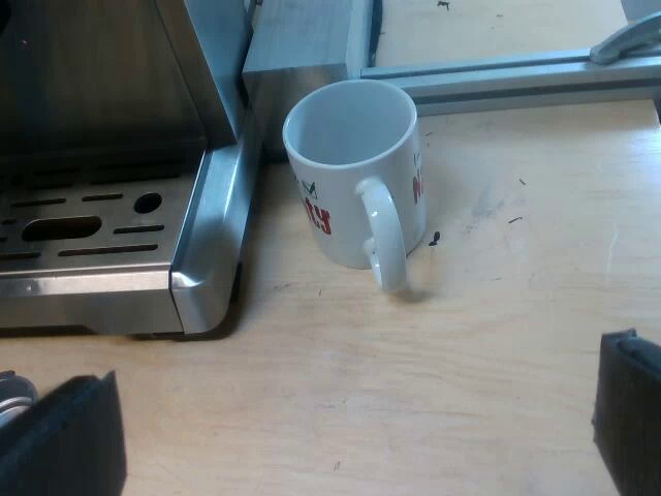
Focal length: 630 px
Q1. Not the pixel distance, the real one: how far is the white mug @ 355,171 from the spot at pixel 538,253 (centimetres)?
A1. 14.0 centimetres.

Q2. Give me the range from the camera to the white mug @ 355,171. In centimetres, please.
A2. 35.0 centimetres.

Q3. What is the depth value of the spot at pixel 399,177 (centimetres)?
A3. 36.8 centimetres.

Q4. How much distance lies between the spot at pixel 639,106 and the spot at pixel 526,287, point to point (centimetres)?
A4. 19.3 centimetres.

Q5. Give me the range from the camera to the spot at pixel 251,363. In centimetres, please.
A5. 39.1 centimetres.

